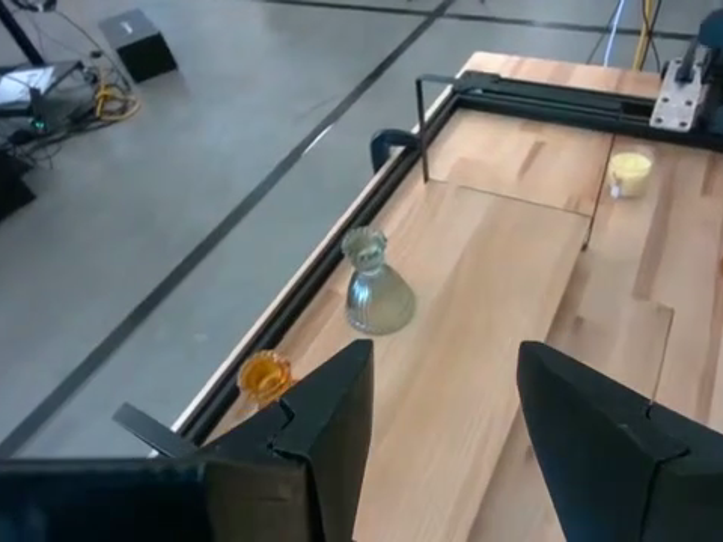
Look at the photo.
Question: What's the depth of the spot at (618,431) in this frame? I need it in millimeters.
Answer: 63 millimeters

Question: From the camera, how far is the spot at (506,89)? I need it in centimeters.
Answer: 74.4 centimeters

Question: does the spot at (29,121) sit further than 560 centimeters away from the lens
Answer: no

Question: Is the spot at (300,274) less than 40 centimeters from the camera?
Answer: no

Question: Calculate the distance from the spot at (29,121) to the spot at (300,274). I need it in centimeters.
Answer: 285.9 centimeters

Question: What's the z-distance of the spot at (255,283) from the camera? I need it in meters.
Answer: 1.773 meters

